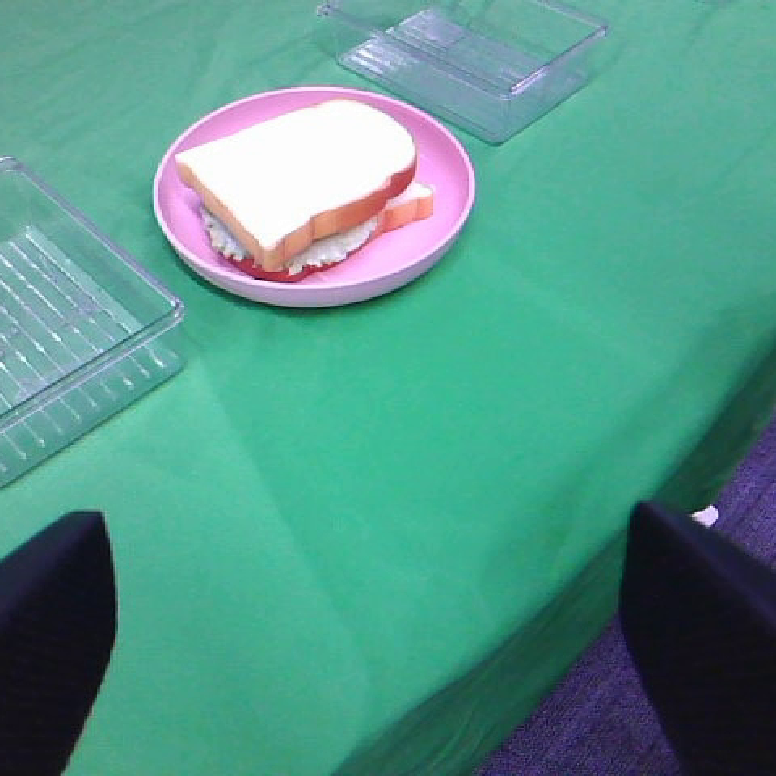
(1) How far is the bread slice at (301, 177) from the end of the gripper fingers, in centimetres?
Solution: 40.2
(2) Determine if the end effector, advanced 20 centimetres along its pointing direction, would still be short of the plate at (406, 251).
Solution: Yes
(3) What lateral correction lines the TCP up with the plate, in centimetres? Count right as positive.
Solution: 3.3
